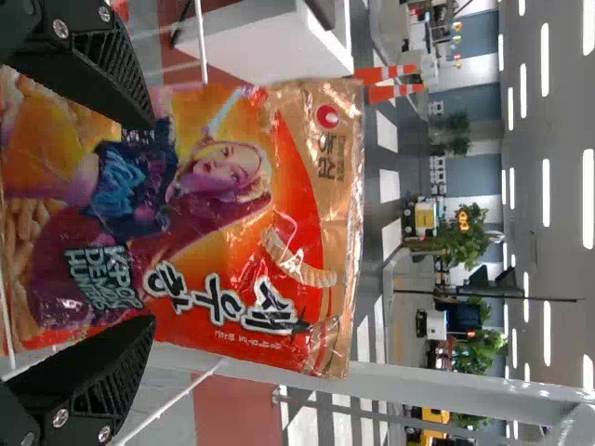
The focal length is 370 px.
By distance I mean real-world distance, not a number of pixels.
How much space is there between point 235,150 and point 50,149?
97 mm

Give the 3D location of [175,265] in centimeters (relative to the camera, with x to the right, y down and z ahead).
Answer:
(-6.6, 2.3, 19.2)

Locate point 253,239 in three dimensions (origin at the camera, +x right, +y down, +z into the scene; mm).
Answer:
(-25, 9, 187)

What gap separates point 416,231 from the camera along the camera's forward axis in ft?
21.361

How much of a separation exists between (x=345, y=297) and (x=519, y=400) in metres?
0.098

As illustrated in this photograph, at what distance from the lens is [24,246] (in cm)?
19.3

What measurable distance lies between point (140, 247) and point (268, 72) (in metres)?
2.039

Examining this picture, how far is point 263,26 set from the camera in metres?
1.536

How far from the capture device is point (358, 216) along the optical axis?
20.4cm

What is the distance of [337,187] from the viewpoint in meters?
0.195

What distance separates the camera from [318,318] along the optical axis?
194mm

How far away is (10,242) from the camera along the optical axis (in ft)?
0.640

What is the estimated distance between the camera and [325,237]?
0.632 ft

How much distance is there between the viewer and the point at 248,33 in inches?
63.13

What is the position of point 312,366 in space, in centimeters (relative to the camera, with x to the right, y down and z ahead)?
(0.6, 8.0, 20.0)

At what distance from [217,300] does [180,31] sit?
6.179ft

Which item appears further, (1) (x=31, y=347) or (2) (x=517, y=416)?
(1) (x=31, y=347)

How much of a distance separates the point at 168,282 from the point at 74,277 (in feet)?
0.166
